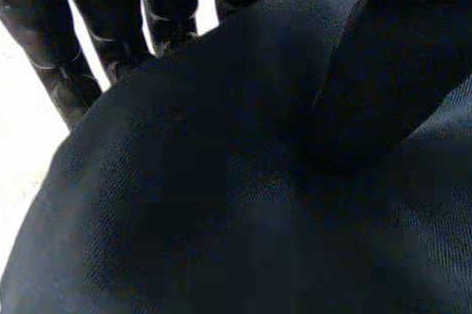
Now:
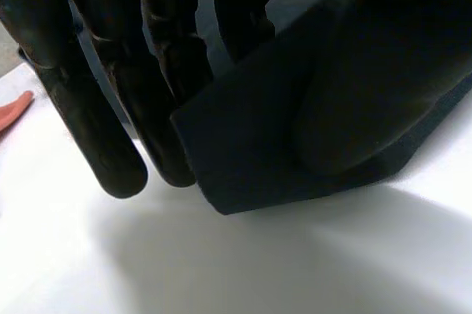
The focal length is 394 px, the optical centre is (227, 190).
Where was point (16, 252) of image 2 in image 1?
out of view
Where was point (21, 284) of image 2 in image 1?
out of view
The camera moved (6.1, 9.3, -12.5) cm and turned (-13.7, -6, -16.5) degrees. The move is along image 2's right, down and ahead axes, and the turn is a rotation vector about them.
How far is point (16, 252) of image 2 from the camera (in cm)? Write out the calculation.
Match in image 1: out of view, so can't triangulate
Depth by eye ≈ 18.6 cm
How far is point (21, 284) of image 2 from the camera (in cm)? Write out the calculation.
Match in image 1: out of view, so can't triangulate
Depth by eye ≈ 16.8 cm
